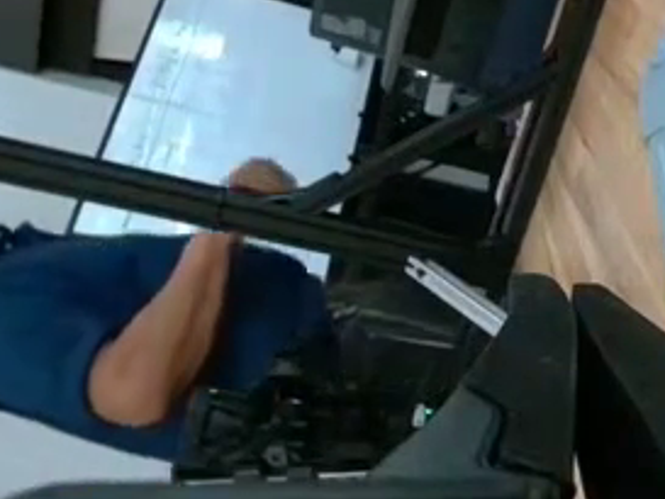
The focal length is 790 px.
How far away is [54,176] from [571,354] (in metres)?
0.837

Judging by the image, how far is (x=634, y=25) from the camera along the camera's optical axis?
583mm

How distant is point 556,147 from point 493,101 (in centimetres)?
7.6

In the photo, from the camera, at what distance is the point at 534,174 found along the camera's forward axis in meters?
0.760

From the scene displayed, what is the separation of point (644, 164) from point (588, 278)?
0.105 m

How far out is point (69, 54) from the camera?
3.537 meters

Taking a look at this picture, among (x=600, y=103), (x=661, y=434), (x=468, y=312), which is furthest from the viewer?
(x=468, y=312)

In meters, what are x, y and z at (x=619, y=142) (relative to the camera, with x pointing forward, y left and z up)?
(0.561, -0.213, 0.079)

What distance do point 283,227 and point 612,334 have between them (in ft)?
2.474

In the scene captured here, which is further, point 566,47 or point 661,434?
point 566,47

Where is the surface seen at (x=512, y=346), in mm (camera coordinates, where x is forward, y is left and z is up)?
(81, -19, -10)

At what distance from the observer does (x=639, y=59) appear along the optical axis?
0.553 metres

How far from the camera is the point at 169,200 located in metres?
0.850

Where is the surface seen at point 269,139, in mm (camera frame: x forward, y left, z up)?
(3075, 224, 416)

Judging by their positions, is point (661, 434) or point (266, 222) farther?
point (266, 222)

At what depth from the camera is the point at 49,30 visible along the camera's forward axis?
3493 mm

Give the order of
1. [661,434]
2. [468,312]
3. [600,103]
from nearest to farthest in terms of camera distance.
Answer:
[661,434]
[600,103]
[468,312]

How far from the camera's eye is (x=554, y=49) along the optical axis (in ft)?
2.369

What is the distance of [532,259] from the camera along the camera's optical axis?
0.739 meters

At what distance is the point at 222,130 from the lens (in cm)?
311.6

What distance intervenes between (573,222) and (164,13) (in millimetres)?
2897

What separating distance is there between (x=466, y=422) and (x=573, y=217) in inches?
23.55

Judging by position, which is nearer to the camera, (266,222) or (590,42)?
(590,42)
